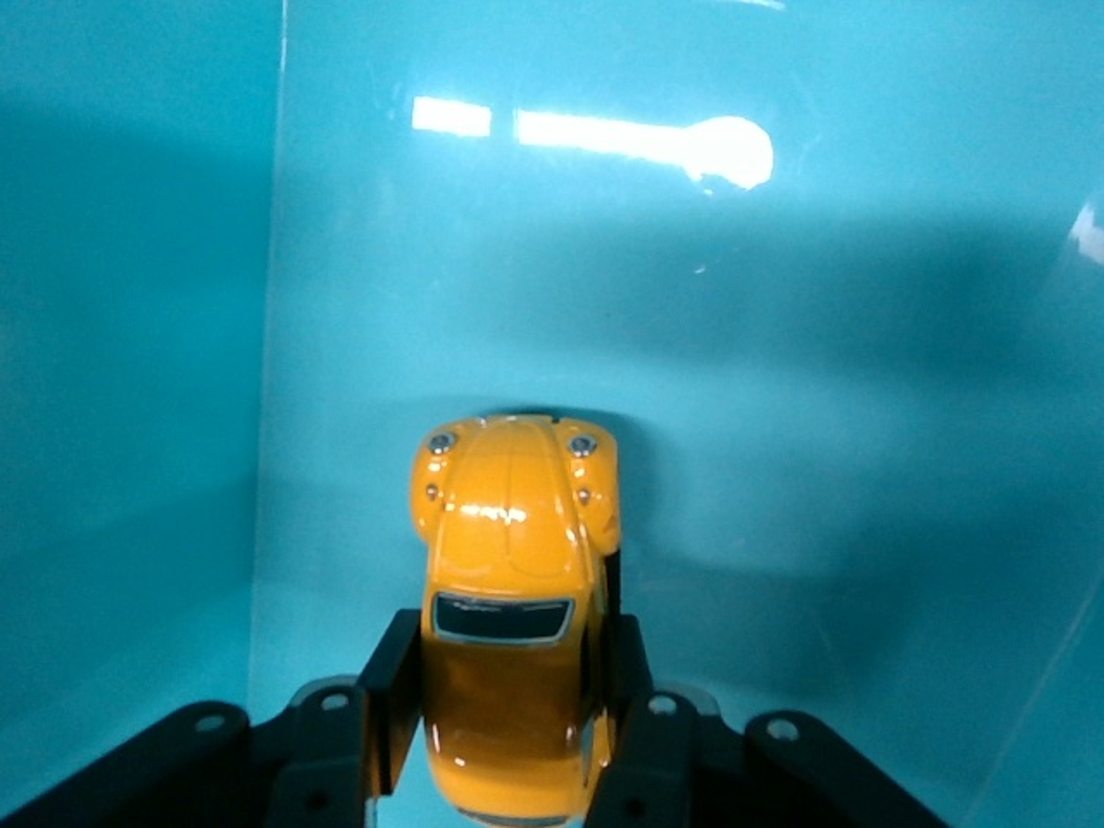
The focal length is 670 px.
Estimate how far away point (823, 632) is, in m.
0.177
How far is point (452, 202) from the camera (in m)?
0.164
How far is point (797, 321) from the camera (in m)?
0.156
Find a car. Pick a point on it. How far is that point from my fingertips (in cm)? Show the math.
Where the fingertips would meet: at (515, 674), depth ≈ 16.4 cm
Car: at (509, 552), depth ≈ 13.6 cm
Forward = object depth - fingertip depth = 13.6 - 16.4 = -2.8 cm
Right of the fingertips ≈ 0.1 cm
Down from the fingertips ≈ -3.6 cm
Total distance = sqrt(forward^2 + right^2 + down^2) = sqrt((-2.8)^2 + 0.1^2 + (-3.6)^2) = 4.6 cm
